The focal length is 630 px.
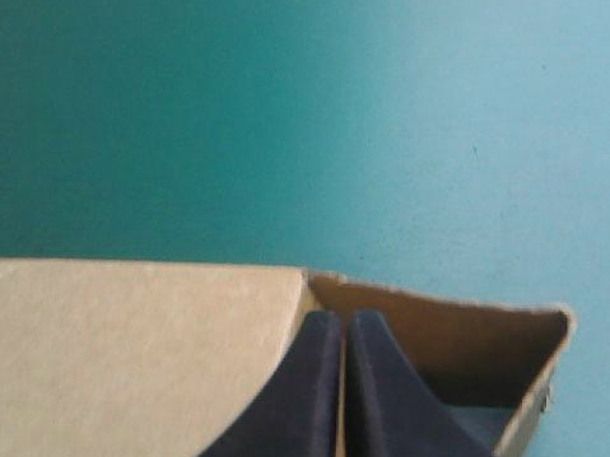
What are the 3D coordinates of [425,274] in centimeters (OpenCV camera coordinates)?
(8.3, 3.1, 43.1)

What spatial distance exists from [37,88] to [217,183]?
0.210 metres

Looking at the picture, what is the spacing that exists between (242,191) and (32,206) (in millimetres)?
177

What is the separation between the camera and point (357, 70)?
0.507 m

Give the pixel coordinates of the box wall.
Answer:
(94,373)

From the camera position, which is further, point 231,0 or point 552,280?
point 231,0

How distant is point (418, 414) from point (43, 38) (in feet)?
1.998

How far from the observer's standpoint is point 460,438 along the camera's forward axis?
0.078 metres

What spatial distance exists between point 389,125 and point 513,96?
3.81 inches

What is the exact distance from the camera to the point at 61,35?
23.36 inches

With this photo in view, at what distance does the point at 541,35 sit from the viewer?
0.483 metres

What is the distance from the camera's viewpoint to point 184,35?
1.837 ft

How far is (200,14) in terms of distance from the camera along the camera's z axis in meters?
0.565

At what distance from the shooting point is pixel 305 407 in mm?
85

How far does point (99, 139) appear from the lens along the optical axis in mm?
536

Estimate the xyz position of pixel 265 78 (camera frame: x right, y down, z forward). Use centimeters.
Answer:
(-3.3, -12.6, 52.3)

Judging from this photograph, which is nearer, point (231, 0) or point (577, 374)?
point (577, 374)
